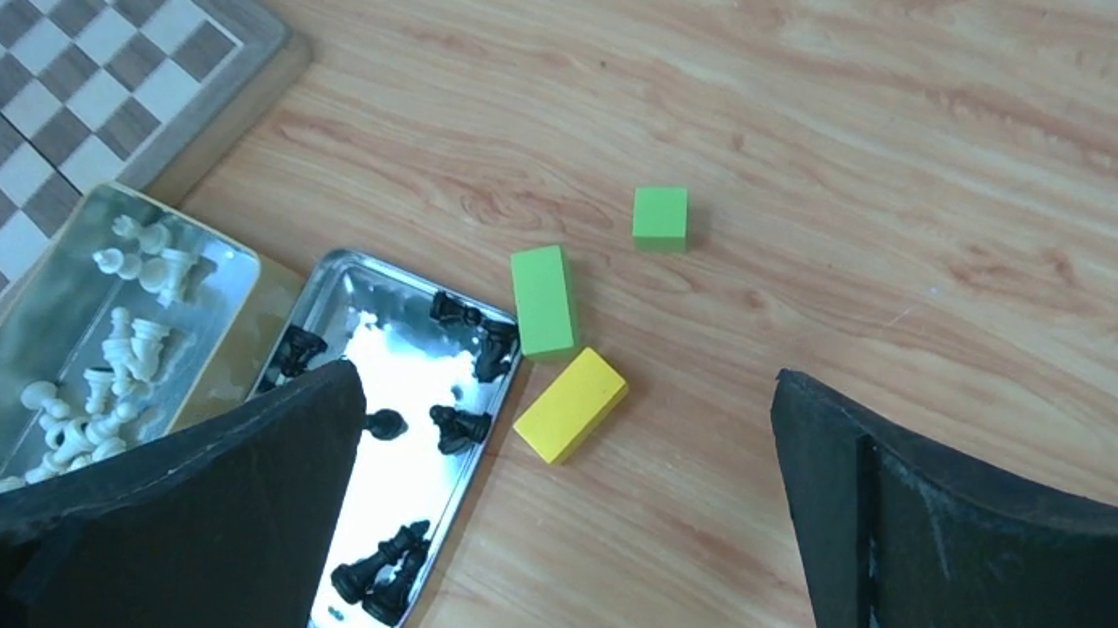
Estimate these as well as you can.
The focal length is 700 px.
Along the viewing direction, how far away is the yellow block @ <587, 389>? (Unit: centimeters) 30.9 cm
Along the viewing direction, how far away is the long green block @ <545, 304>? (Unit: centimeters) 32.3 cm
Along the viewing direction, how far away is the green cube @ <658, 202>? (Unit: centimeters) 32.8 cm
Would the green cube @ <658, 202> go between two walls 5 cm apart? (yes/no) Yes
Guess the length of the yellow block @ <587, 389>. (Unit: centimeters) 4.9 cm
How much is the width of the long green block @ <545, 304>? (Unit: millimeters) 27 mm
